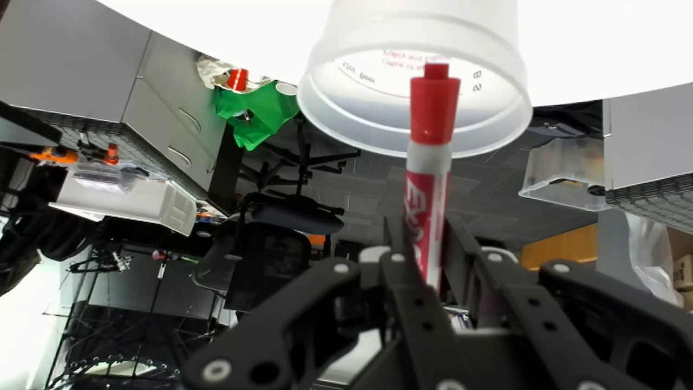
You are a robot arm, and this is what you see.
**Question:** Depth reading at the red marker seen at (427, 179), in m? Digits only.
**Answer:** 0.15

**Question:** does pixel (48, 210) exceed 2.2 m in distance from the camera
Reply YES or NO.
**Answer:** YES.

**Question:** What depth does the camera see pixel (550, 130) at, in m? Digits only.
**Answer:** 1.50

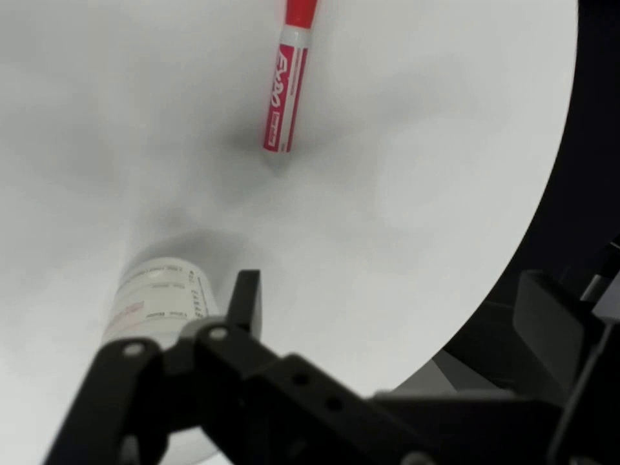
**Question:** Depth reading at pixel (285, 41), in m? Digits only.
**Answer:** 0.26

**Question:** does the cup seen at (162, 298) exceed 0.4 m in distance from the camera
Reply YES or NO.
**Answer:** NO.

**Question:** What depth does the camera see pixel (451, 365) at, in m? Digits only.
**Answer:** 1.33

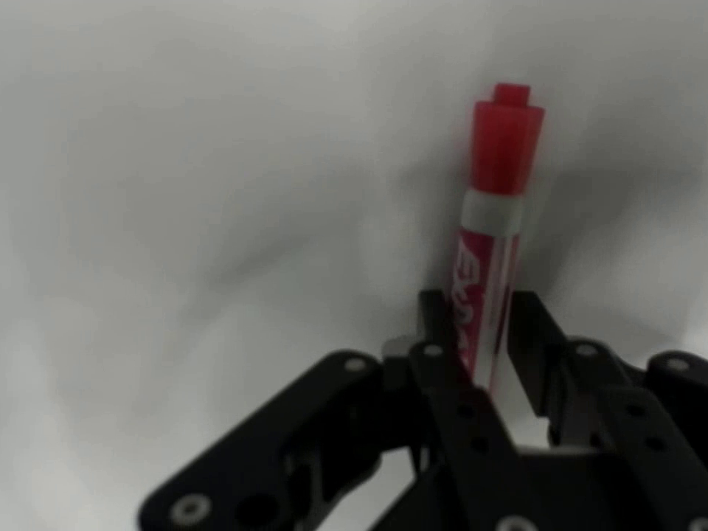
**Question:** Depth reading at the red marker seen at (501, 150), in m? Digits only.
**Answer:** 0.13

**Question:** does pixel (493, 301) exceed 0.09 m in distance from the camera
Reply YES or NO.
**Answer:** YES.

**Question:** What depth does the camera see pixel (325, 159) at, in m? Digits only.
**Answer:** 0.15

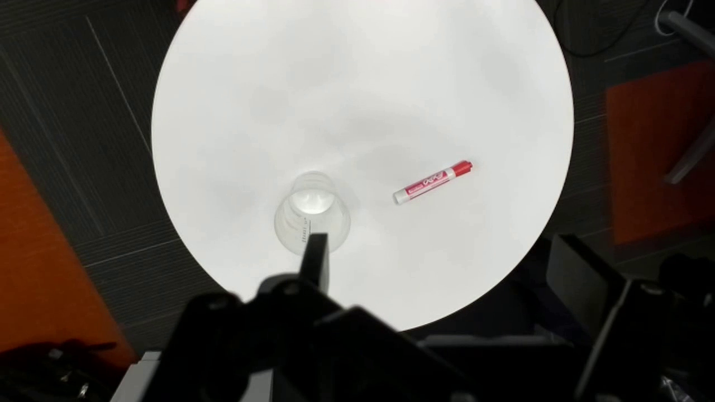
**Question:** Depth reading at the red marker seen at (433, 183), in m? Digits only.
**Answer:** 0.58

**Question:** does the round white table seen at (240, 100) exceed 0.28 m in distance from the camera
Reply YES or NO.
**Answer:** YES.

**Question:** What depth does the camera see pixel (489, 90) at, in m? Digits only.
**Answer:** 0.57

